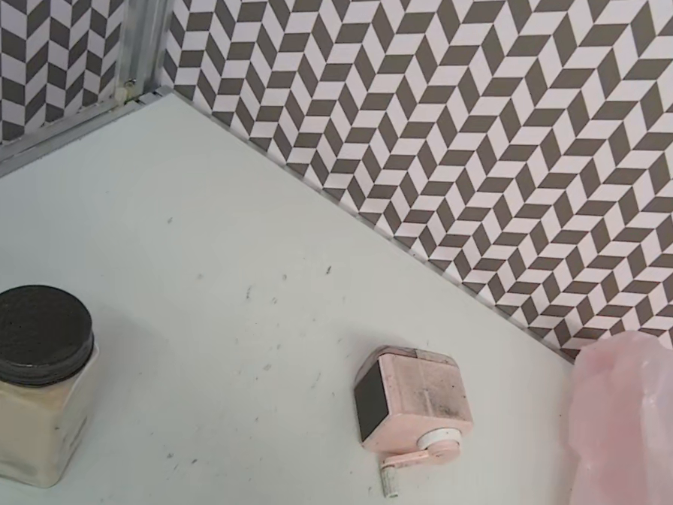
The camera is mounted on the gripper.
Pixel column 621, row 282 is 4.5 inches above the table.
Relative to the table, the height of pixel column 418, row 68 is 6.8 inches.
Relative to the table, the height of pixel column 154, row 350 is 0.0 inches.
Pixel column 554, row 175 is 6.5 inches above the table.
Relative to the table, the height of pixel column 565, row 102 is 8.7 inches.
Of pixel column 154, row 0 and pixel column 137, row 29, pixel column 154, row 0 is higher.
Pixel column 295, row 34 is 5.2 inches above the table.
